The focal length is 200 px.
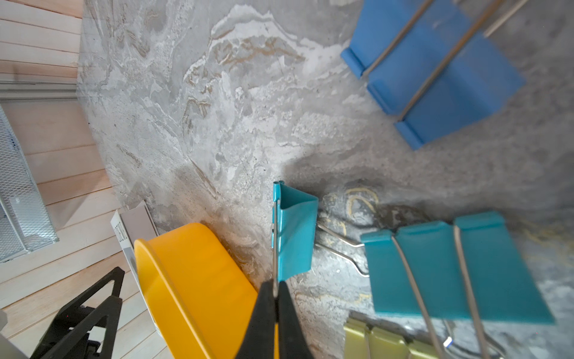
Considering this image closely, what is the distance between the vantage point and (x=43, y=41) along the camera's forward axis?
1.315 feet

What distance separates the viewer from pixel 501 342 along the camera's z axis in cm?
8.6

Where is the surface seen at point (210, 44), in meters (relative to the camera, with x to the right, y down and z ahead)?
(-0.048, -0.092, 0.148)

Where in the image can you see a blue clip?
(434, 71)

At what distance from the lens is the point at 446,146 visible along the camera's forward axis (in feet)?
0.262

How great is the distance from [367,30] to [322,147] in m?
0.053

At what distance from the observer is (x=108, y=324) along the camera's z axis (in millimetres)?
210

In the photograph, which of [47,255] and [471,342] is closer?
[471,342]

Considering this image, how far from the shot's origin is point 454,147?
79mm

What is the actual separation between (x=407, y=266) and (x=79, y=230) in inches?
30.81

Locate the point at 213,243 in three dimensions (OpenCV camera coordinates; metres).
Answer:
(-0.065, 0.066, 0.211)

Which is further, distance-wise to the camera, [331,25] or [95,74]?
[95,74]

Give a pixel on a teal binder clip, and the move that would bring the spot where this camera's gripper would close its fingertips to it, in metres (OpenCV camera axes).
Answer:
(295, 229), offset (0.011, -0.023, 0.019)

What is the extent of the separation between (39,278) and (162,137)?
0.600m

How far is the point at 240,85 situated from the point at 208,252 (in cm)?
14.9

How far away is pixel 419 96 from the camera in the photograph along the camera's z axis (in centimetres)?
7.0

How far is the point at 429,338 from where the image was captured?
10.6cm

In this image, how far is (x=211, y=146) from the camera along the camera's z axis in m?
0.186

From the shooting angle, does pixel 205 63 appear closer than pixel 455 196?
No

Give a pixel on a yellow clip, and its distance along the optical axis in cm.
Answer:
[382, 342], 11.7 cm
